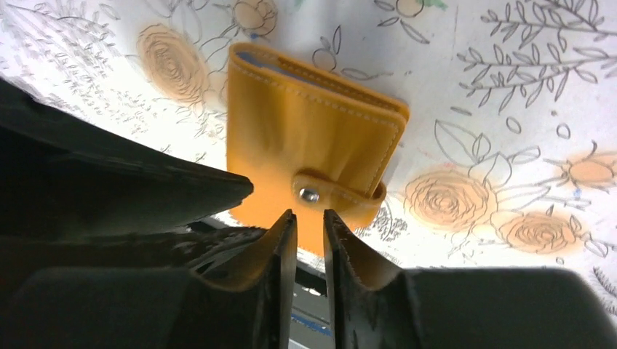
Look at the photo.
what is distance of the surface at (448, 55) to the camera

10.6 centimeters

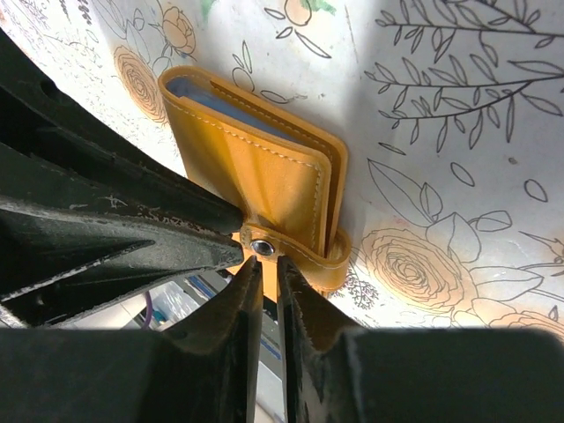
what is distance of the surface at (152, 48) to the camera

15.3 centimeters

